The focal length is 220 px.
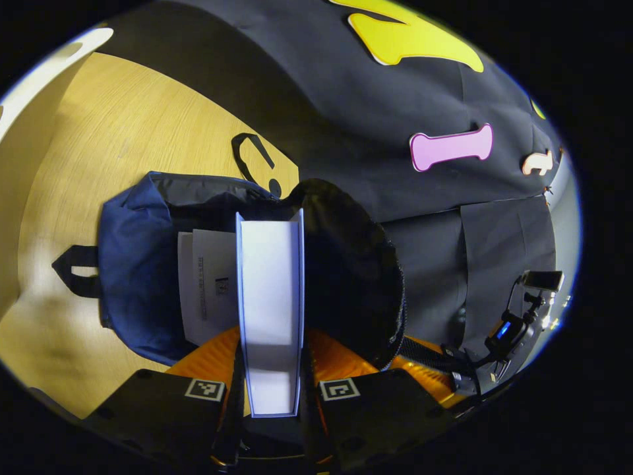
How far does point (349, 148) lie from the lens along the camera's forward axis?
1.627 feet

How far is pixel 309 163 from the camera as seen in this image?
1.831 feet

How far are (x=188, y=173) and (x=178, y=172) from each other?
0.77 inches

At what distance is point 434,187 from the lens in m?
0.603

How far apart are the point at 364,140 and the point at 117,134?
0.508 m

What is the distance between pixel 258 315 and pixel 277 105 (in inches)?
16.75

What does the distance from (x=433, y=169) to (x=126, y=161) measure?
0.698m

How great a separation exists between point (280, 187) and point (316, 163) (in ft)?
0.448

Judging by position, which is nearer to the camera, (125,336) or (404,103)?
(125,336)

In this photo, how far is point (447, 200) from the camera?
67.5 cm

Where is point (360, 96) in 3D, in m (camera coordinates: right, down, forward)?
(0.103, -0.303, 0.316)

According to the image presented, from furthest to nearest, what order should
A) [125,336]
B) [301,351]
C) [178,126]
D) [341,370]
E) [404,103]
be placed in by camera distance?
[404,103] → [178,126] → [125,336] → [301,351] → [341,370]

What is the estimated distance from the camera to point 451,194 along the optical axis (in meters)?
0.634

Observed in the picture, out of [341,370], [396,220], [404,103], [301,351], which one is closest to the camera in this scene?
[341,370]

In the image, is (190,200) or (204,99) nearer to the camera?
(190,200)

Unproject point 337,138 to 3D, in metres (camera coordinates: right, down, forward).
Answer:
(0.062, -0.271, 0.465)

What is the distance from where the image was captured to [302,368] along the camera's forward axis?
0.314 ft

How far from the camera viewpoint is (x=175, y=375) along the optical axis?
0.056 m

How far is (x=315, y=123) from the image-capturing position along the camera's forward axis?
0.408m

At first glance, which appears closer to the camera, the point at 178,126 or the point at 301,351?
the point at 301,351

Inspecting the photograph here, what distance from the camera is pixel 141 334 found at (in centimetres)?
16.2

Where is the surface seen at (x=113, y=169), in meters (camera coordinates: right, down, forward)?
(-0.239, -0.099, 0.152)

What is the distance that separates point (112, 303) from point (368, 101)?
0.546 metres
